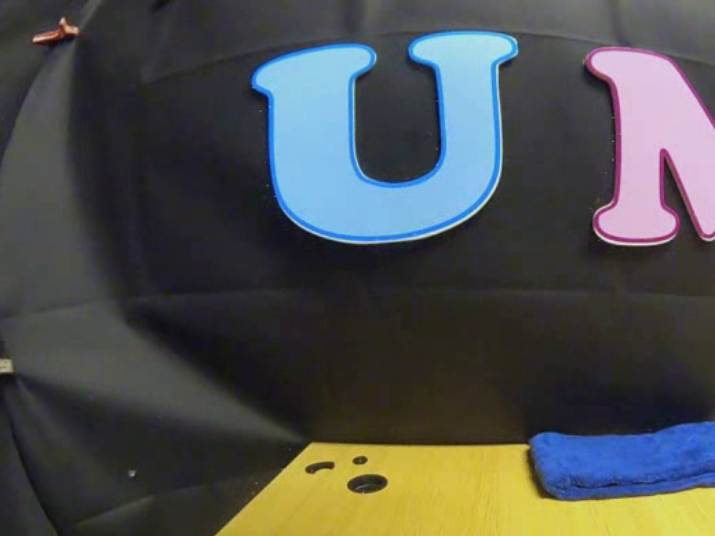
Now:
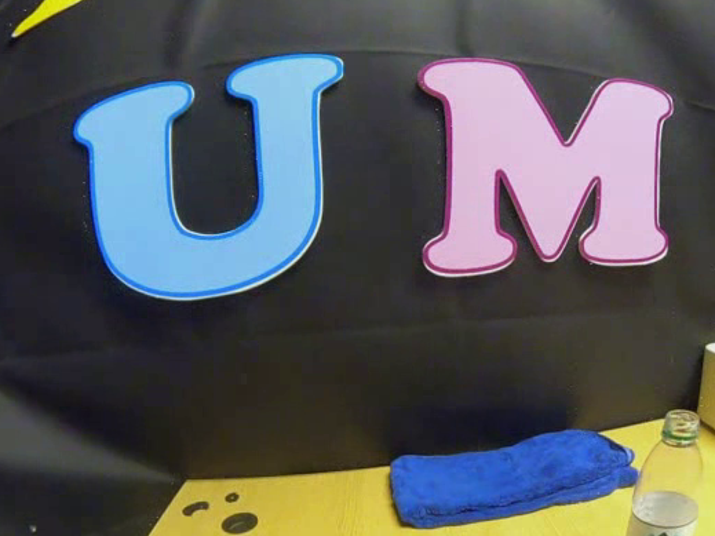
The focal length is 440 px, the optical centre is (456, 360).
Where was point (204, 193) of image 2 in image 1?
[384, 145]
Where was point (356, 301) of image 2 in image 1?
[526, 262]
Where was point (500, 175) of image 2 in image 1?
[664, 154]
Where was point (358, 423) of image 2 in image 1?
[501, 395]
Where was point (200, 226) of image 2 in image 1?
[380, 174]
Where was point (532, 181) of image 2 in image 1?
[692, 162]
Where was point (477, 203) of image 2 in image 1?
[643, 177]
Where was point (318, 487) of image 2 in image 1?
[454, 456]
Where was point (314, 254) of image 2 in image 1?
[490, 210]
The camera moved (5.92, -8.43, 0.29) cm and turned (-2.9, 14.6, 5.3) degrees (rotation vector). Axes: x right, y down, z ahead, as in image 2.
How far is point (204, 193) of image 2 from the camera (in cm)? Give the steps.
Same point in image 1: (384, 145)
Lens distortion: too large to triangulate
Estimated depth ≈ 40.7 cm
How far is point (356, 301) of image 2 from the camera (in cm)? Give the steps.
Same point in image 1: (526, 262)
Lens distortion: too large to triangulate
Estimated depth ≈ 52.3 cm
